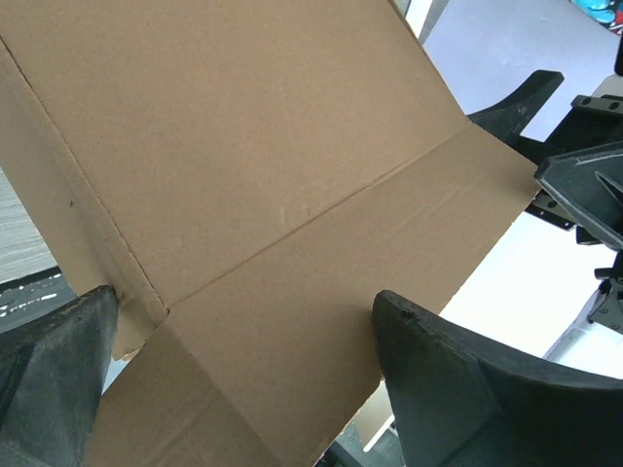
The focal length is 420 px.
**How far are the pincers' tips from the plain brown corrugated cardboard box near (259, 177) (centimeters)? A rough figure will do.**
4 cm.

